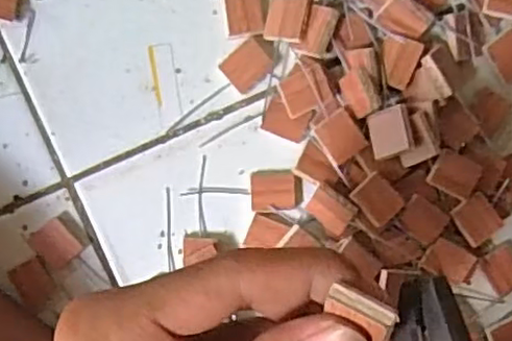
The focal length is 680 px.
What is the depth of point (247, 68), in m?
0.354
